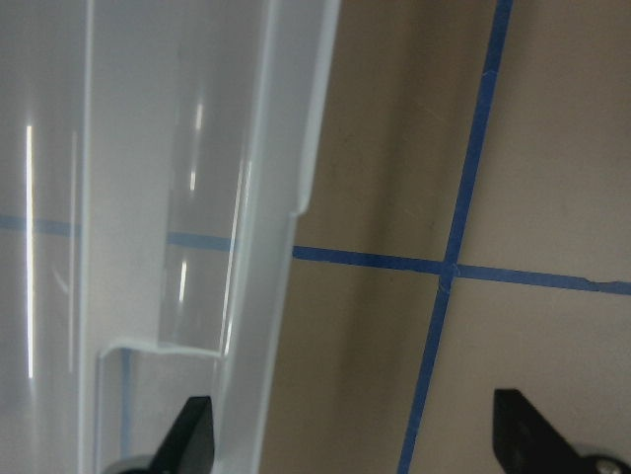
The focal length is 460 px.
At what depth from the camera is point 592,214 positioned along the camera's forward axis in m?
0.324

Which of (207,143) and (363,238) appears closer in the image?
(207,143)

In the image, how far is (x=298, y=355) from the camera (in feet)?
1.160

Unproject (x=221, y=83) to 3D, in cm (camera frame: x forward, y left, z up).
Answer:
(29.4, 6.5, 9.7)

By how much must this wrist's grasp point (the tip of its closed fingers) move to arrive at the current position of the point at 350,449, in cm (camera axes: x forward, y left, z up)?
(22.1, -1.4, -12.0)

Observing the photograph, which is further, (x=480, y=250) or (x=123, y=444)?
(x=123, y=444)

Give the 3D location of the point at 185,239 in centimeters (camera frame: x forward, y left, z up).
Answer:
(32.4, 9.6, -0.4)

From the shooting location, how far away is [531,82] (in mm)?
297

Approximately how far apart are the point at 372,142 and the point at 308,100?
0.051 meters

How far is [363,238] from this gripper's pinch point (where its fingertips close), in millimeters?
178

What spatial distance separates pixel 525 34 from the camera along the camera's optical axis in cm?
28.8

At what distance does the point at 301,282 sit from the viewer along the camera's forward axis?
0.336 meters

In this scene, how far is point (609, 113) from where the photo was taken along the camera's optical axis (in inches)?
11.94

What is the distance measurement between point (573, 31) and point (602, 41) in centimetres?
2.1

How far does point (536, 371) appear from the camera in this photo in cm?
36.1

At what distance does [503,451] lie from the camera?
0.458 ft

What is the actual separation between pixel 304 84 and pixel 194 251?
13.9 cm

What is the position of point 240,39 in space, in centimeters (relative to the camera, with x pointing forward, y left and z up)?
(28.7, 5.1, 12.2)

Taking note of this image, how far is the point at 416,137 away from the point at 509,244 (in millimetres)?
104

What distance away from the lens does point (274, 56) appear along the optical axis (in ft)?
0.953

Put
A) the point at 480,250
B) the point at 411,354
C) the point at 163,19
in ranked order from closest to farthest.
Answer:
the point at 163,19
the point at 480,250
the point at 411,354

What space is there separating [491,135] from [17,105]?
1.027 ft

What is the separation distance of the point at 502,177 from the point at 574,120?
5.8cm

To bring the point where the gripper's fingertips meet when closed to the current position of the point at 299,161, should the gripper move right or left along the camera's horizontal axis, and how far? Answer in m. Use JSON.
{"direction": "left", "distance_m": 0.026}

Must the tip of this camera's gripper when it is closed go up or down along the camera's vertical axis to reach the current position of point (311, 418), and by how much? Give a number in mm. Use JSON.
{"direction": "down", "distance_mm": 90}

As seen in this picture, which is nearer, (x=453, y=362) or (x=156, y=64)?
(x=156, y=64)

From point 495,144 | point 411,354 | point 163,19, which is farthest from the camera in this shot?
point 411,354
